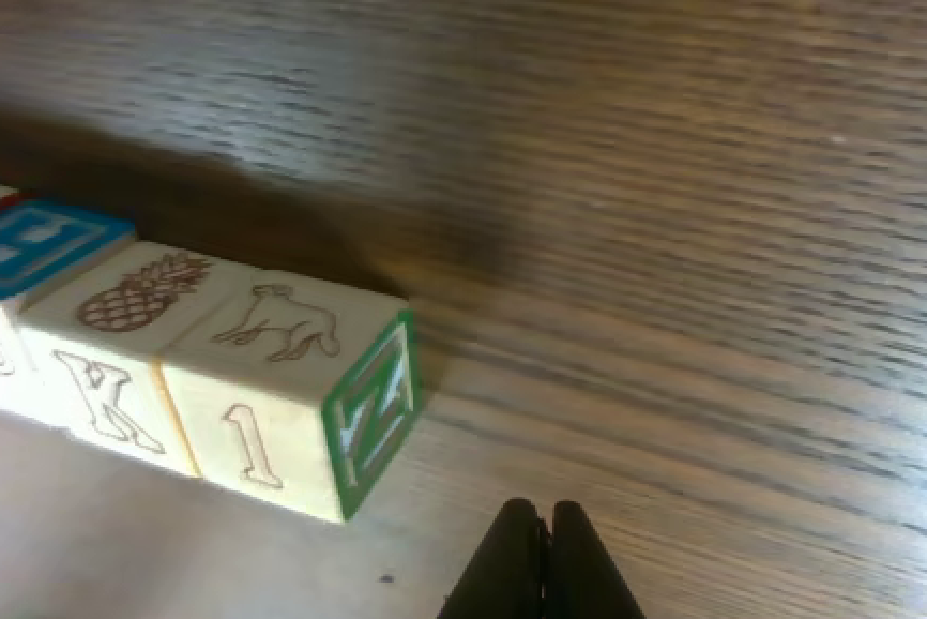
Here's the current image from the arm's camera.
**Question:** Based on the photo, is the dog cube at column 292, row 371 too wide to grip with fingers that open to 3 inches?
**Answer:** no

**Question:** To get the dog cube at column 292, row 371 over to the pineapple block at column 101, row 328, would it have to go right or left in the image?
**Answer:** left

